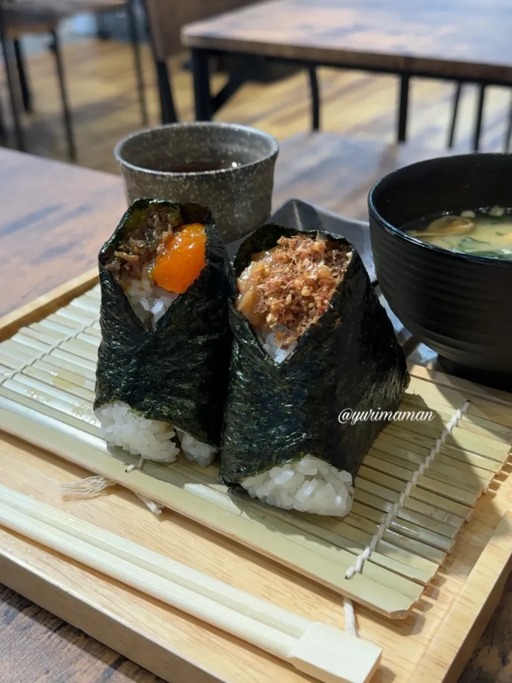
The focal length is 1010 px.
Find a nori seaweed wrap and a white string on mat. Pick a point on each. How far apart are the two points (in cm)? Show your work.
Nori seaweed wrap: at (306, 376), depth ≈ 36.2 cm
White string on mat: at (392, 516), depth ≈ 37.4 cm
Gap across the image ≈ 6.1 cm
Depth gap = 37.4 - 36.2 = 1.2 cm
Distance = sqrt(gap across the image^2 + depth gap^2) = sqrt(6.1^2 + 1.2^2) = 6.2 cm
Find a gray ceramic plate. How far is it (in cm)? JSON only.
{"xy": [323, 224], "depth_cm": 50.6}
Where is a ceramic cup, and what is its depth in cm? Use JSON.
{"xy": [203, 171], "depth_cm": 50.1}
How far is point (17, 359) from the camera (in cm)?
45.0
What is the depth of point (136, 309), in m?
0.396
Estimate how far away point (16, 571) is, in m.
0.361
